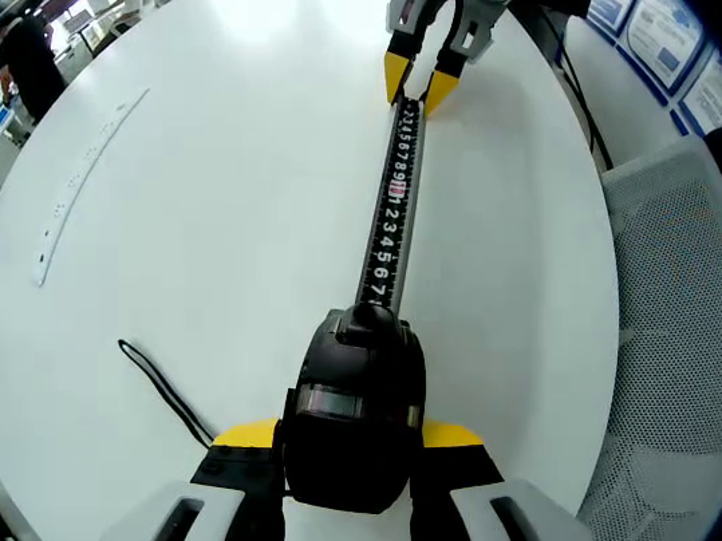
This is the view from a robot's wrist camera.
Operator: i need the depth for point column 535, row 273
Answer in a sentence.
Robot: The estimated depth of point column 535, row 273 from the camera is 17.8 cm.
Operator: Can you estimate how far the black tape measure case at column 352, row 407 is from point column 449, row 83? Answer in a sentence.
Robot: distance from point column 449, row 83 to the black tape measure case at column 352, row 407 is roughly 23.7 cm
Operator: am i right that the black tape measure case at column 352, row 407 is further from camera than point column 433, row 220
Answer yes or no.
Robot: No
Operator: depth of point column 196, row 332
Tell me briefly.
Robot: Point column 196, row 332 sits 16.9 cm from the camera.
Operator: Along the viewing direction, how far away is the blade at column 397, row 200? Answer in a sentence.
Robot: From the lens, the blade at column 397, row 200 is about 18.9 cm away.
